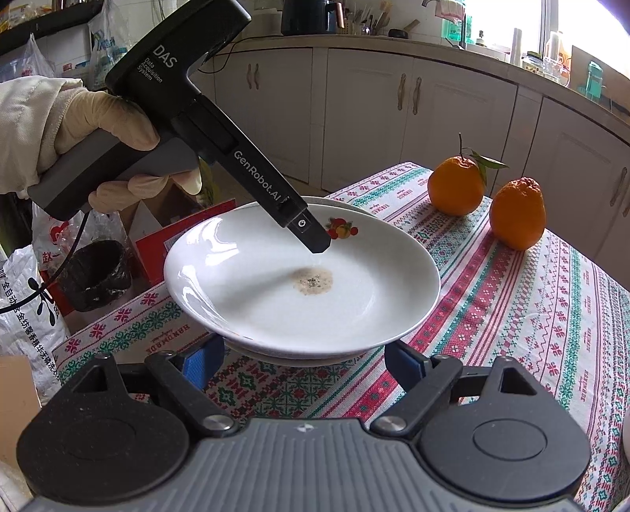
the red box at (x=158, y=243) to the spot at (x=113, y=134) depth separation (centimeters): 56
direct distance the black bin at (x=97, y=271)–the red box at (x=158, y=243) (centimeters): 34
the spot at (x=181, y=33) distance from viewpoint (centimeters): 10
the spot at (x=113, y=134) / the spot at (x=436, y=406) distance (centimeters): 20
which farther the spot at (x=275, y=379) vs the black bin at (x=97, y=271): black bin at (x=97, y=271)
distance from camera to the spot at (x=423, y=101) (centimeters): 84
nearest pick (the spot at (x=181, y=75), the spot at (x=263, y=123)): spot at (x=181, y=75)
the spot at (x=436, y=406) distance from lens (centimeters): 7
